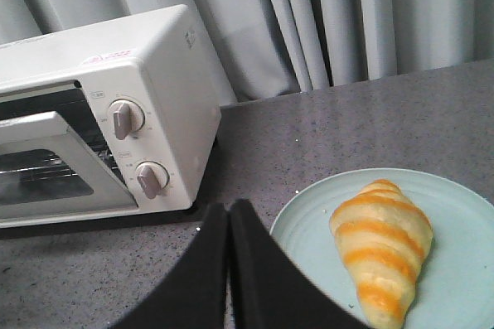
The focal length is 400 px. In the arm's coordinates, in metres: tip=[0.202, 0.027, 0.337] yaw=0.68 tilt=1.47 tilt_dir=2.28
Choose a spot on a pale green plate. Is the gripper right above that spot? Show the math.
Pale green plate: at (454, 299)
Spot straight below the gripper: below the image
Offset right in the image ≈ 0.112 m
Offset up in the image ≈ 0.127 m
Image right, in the arm's axes = (cos(yaw), sin(yaw)) = (cos(0.68), sin(0.68)) = (0.778, 0.629)
Image up, in the arm's axes = (-sin(yaw), cos(yaw)) = (-0.629, 0.778)
Move = offset right × image right + offset up × image up = 0.112 × (0.778, 0.629) + 0.127 × (-0.629, 0.778) = (0.007, 0.169) m
New position = tip + move = (0.202, 0.027) + (0.007, 0.169) = (0.209, 0.196) m
Distance to move = √(0.007² + 0.169²) = 0.169 m
Lined up (within 0.02 m)? 0.169 ≥ 0.02, so no
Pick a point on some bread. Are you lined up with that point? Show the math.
Bread: at (382, 233)
Spot straight below the gripper: below the image
Offset right in the image ≈ 0.076 m
Offset up in the image ≈ 0.164 m
Image right, in the arm's axes = (cos(yaw), sin(yaw)) = (cos(0.68), sin(0.68)) = (0.778, 0.629)
Image up, in the arm's axes = (-sin(yaw), cos(yaw)) = (-0.629, 0.778)
Move = offset right × image right + offset up × image up = 0.076 × (0.778, 0.629) + 0.164 × (-0.629, 0.778) = (-0.044, 0.175) m
New position = tip + move = (0.202, 0.027) + (-0.044, 0.175) = (0.158, 0.202) m
Distance to move = √((-0.044)² + 0.175²) = 0.180 m
Lined up (within 0.02 m)? 0.180 ≥ 0.02, so no
